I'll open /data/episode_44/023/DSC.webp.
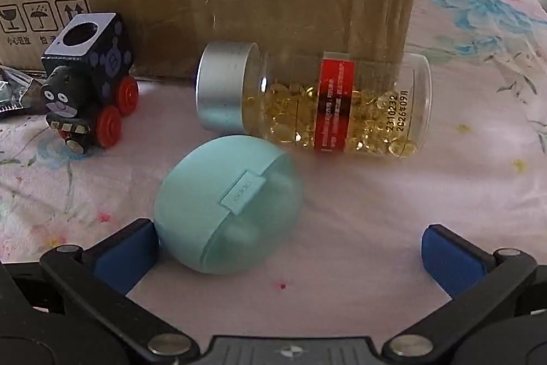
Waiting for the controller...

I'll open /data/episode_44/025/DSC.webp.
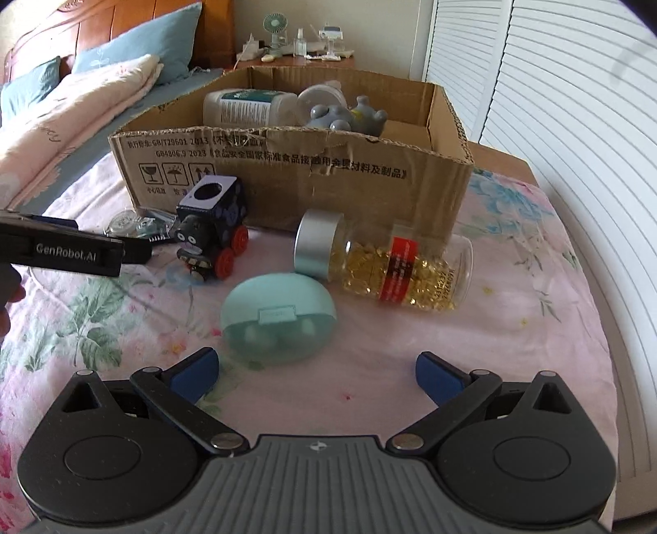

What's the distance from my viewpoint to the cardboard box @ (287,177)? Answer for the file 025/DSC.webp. The cardboard box @ (287,177) appears at a camera distance of 173 millimetres.
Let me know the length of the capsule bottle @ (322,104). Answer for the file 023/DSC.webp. Judging from the image, the capsule bottle @ (322,104) is about 92 millimetres long.
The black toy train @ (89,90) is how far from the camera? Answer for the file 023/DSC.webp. Seen from the camera, the black toy train @ (89,90) lies at a depth of 161 millimetres.
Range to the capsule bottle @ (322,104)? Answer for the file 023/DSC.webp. The estimated depth of the capsule bottle @ (322,104) from the camera is 150 millimetres.
